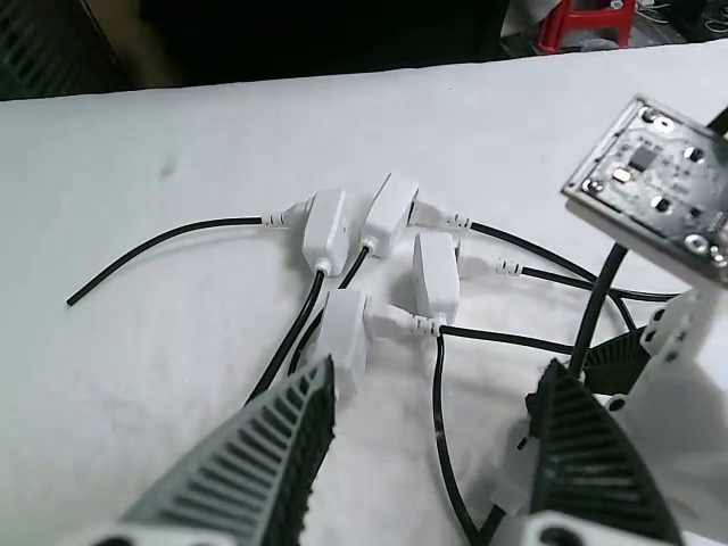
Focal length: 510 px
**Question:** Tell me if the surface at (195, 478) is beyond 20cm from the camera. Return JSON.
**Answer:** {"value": false}

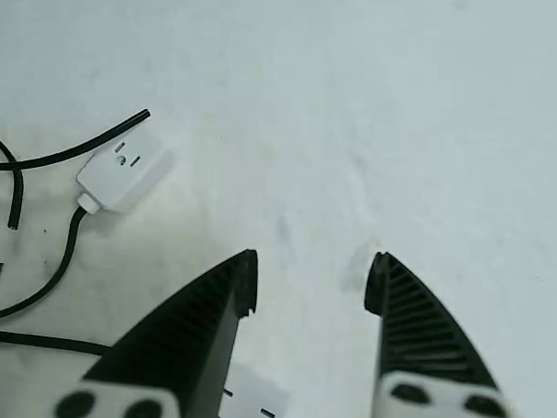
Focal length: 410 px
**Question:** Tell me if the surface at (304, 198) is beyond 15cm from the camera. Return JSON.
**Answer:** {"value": true}

